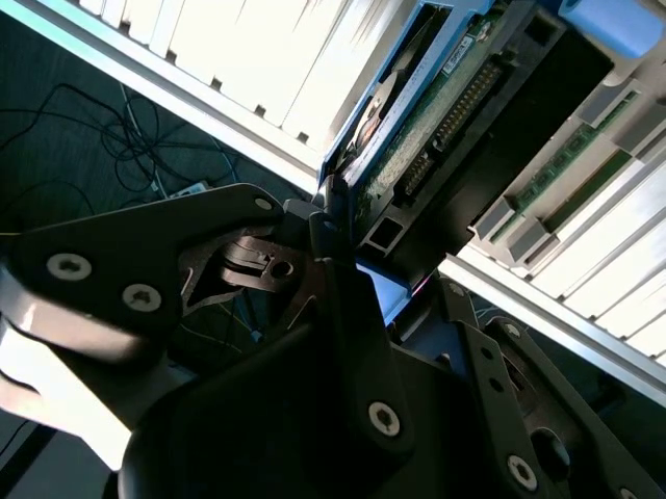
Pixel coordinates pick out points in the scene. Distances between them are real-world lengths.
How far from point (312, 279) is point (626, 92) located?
0.28m

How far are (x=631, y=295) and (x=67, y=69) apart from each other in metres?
1.41

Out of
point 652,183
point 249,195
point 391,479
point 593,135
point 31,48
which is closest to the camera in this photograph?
point 391,479

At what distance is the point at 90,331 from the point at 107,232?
2.2 cm

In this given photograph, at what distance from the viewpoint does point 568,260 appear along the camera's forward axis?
1.191ft

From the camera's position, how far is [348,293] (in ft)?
0.30

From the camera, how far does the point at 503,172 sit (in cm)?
11.7

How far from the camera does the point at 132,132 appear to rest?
123.7 cm

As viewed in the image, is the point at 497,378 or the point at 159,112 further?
the point at 159,112

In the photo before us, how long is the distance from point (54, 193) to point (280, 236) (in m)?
1.55

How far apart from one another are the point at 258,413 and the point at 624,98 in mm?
314

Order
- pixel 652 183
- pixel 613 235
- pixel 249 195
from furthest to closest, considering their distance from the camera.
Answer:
pixel 613 235 > pixel 652 183 > pixel 249 195

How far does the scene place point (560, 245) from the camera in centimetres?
35.7

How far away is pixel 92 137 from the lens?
1256 millimetres

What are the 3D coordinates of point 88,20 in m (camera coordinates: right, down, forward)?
(-0.185, -0.174, 0.311)

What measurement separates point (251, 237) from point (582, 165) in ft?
0.99

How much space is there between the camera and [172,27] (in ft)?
1.01

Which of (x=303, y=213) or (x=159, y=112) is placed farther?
(x=159, y=112)

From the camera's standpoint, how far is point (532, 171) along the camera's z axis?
316 millimetres

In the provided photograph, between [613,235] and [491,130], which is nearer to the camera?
[491,130]

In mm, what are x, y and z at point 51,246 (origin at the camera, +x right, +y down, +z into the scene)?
(-49, 0, 71)

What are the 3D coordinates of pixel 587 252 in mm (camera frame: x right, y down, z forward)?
(223, 4, 357)

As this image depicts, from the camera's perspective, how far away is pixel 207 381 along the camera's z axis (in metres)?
0.07
